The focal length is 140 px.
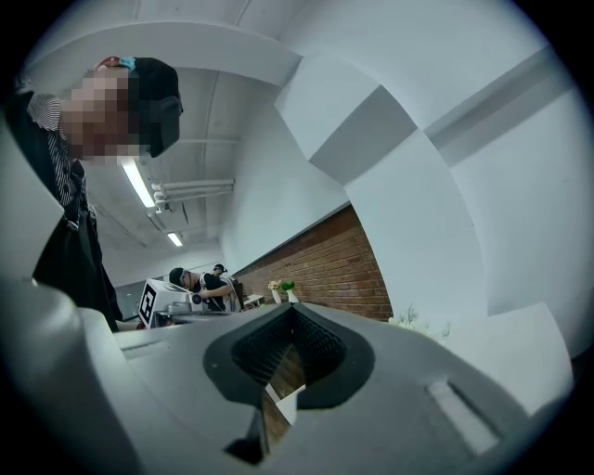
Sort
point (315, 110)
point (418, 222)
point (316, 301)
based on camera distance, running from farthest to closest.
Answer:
point (316, 301)
point (315, 110)
point (418, 222)

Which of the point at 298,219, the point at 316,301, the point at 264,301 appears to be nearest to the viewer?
the point at 298,219

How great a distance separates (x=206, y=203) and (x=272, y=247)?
2.522 meters

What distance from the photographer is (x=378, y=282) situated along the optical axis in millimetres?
792

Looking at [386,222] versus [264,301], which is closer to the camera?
[386,222]

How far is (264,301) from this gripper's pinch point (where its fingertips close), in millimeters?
2989

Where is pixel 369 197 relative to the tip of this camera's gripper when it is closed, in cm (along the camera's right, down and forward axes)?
(34.2, -22.3, 45.7)

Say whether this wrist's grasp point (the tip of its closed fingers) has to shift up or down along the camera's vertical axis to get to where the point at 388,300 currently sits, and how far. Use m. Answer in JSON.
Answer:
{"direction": "down", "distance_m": 0.359}

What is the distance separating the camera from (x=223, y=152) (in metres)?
1.909

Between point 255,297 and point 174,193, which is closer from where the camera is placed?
point 174,193

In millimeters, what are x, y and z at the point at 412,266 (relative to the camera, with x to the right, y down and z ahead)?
(481, 127, 463)

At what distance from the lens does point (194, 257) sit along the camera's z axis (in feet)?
14.940

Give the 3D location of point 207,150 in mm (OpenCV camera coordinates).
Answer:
(-1317, -1292, 1740)

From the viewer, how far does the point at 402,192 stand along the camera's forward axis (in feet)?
1.473

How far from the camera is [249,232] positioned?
6.837 feet

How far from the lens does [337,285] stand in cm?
108.6

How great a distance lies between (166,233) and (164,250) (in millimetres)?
1653

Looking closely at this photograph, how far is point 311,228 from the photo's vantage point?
1189 millimetres

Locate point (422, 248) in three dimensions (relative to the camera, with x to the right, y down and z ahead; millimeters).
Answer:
(490, 48, 423)

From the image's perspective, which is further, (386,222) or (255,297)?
(255,297)

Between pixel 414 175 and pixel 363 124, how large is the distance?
10.39 inches

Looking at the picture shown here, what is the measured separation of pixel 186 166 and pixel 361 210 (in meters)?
2.749

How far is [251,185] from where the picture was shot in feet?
5.564

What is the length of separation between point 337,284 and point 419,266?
71.3 centimetres

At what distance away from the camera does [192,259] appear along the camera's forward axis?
177.23 inches

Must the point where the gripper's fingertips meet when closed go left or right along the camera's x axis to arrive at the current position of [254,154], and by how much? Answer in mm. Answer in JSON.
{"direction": "left", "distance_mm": 451}

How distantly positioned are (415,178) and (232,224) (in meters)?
3.012
